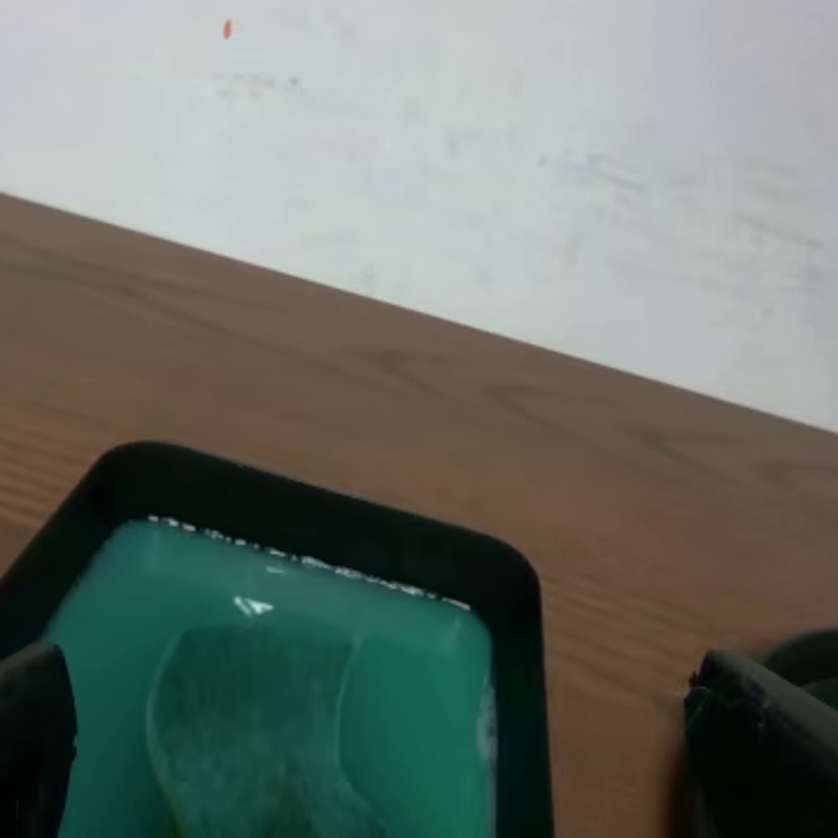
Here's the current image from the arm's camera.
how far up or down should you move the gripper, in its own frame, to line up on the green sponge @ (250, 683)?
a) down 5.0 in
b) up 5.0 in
a
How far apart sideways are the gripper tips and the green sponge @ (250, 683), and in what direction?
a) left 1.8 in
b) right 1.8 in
a
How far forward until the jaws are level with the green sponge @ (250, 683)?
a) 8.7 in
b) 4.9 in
b
